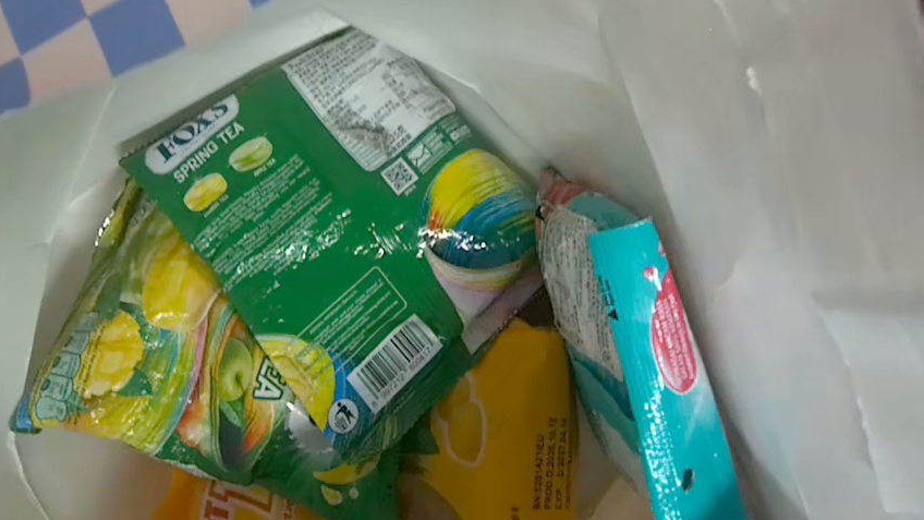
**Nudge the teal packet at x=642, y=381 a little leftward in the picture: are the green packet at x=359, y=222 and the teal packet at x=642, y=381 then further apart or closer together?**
closer together

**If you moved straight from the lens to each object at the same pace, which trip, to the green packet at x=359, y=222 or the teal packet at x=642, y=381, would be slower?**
the green packet

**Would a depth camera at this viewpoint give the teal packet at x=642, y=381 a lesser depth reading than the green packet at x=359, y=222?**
yes

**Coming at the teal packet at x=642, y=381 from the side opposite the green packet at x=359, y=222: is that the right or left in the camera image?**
right

